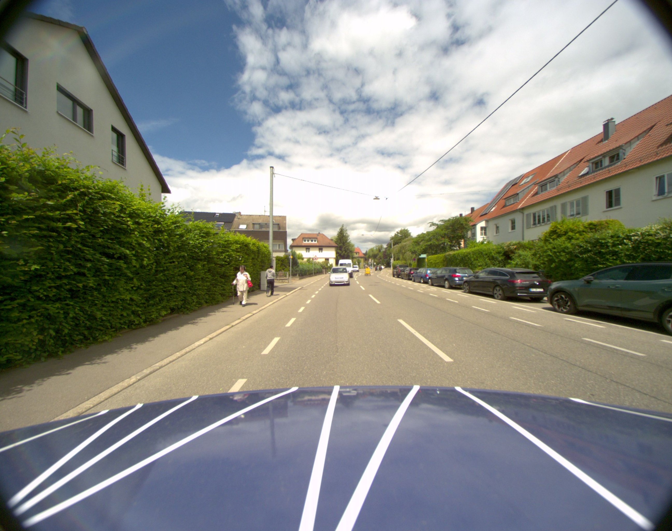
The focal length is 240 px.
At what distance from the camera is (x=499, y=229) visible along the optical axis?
98.1 feet

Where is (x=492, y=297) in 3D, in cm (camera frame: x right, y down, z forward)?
(808, 150, 1229)

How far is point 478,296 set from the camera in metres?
12.6

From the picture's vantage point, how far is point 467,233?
30.5 meters

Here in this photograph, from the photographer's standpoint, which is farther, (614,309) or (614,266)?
(614,266)

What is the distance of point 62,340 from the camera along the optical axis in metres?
4.00

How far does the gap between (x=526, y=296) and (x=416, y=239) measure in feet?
83.7

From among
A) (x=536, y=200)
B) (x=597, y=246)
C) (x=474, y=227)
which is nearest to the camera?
(x=597, y=246)

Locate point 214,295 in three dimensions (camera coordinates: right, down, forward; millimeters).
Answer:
(-4904, 1075, 9377)

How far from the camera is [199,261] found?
780 cm

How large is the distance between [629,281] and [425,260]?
27386 mm

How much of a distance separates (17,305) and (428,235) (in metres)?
34.0

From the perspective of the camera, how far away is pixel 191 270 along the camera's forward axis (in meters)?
7.68

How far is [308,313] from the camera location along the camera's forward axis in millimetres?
8642

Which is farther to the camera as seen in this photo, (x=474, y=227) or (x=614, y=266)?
(x=474, y=227)

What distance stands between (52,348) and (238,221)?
35.7 meters

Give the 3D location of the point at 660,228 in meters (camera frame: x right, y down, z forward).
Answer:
(11.16, -1.38, 8.14)

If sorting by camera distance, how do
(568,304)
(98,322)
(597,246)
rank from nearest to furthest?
(98,322), (568,304), (597,246)

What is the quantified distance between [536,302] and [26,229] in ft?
49.9

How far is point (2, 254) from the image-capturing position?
3.26 metres

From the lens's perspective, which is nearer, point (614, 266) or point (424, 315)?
point (424, 315)

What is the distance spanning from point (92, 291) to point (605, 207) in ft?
92.7

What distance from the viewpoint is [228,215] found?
37.7 meters
